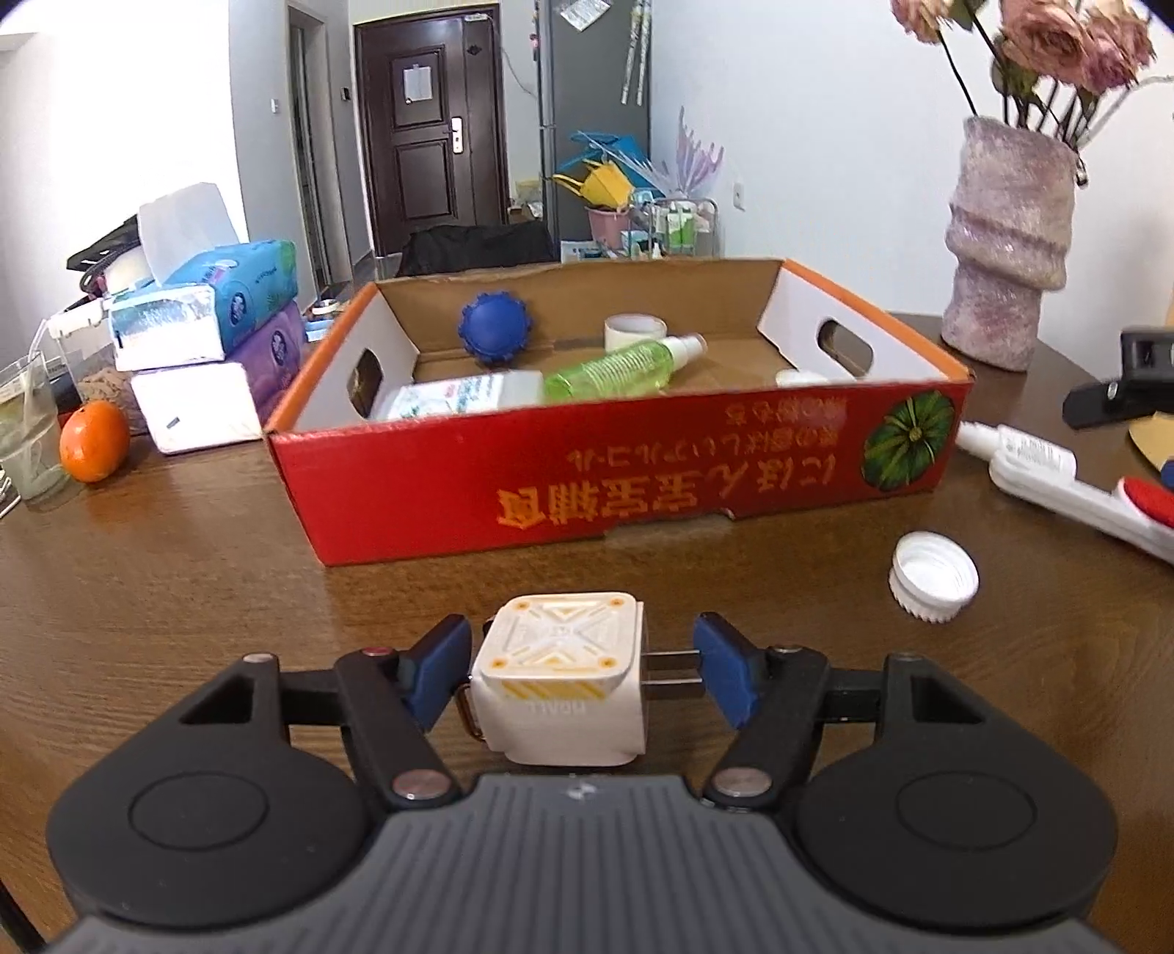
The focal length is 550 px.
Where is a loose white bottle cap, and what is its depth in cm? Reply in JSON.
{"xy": [934, 577], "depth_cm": 19.5}
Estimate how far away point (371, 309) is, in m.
0.337
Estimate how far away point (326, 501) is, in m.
0.207
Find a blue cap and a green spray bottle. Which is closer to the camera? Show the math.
Blue cap: at (493, 329), depth ≈ 37.0 cm
Green spray bottle: at (624, 368), depth ≈ 32.0 cm
Depths: 32.0 < 37.0
Closer: green spray bottle
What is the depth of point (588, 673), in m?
0.114
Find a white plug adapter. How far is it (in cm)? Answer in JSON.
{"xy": [560, 678], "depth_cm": 11.3}
